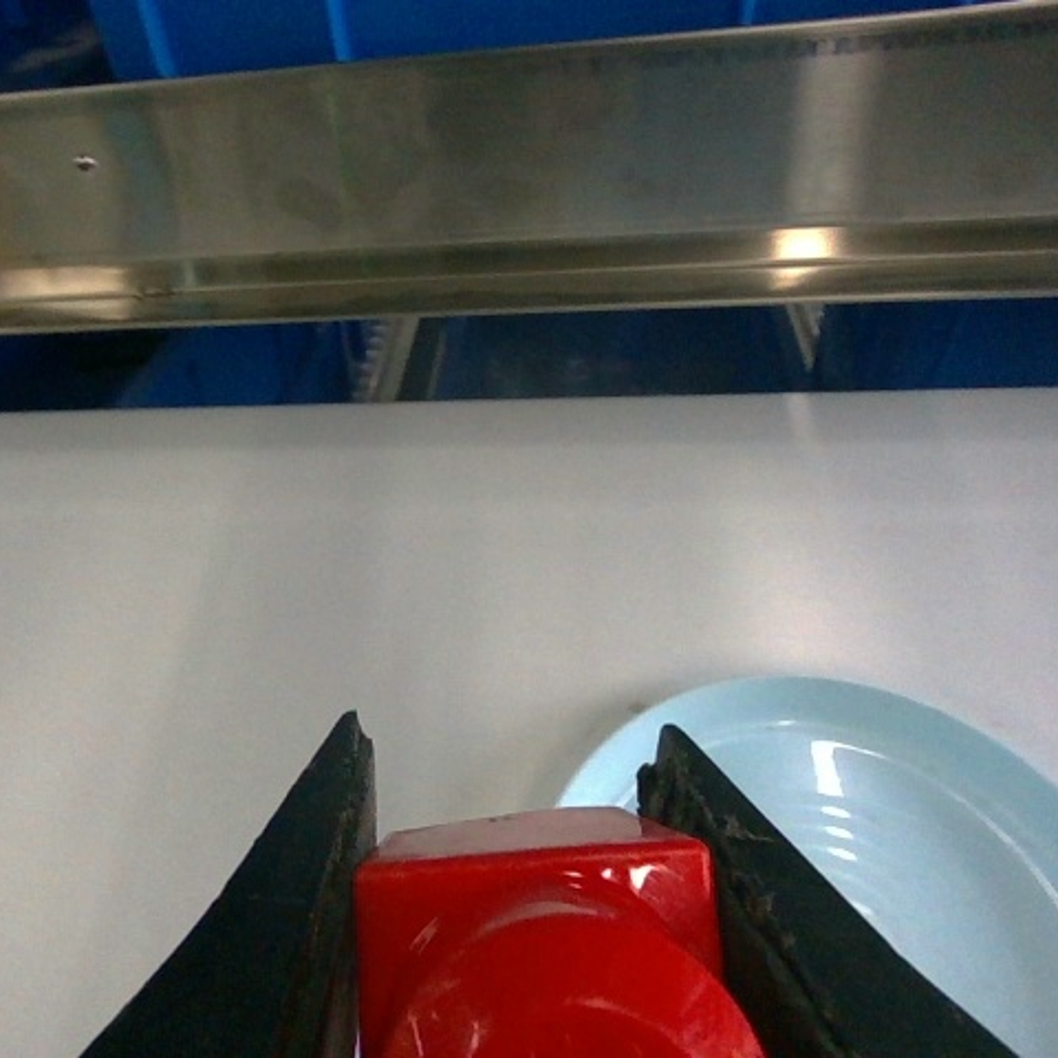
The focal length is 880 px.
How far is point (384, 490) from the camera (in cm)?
42.0
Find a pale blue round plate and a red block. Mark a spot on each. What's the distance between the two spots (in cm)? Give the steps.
Pale blue round plate: at (977, 869), depth ≈ 27.6 cm
Red block: at (556, 935), depth ≈ 6.4 cm
Gap across the image ≈ 18.0 cm
Depth gap = 27.6 − 6.4 = 21.2 cm
Distance = √(gap across the image² + depth gap²) = √(18.0² + 21.2²) = 27.8 cm
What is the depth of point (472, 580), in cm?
38.0
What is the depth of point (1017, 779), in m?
0.281
